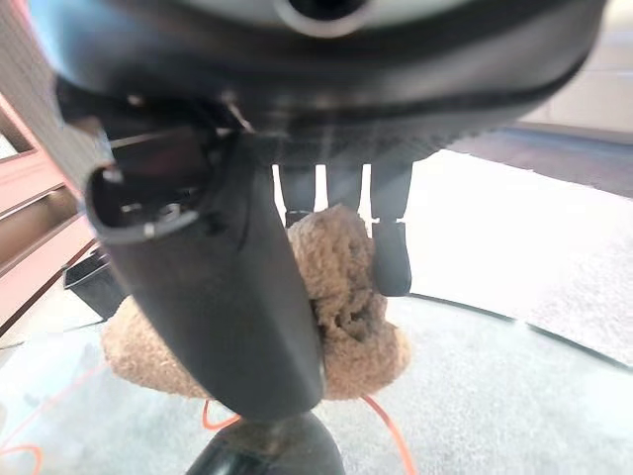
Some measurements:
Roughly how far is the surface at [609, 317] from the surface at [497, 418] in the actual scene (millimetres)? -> From the surface at [609, 317] to the surface at [497, 418] it is 229 mm.
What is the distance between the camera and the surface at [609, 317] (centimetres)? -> From the lens, the surface at [609, 317] is about 43.3 cm away.
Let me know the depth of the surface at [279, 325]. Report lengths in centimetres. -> The z-distance from the camera to the surface at [279, 325] is 7.0 cm.
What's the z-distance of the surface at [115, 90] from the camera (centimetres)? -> Relative to the camera, the surface at [115, 90] sits at a depth of 4.7 cm.
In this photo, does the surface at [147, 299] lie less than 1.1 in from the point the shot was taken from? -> Nope.
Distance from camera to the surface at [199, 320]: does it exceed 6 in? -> Nope.
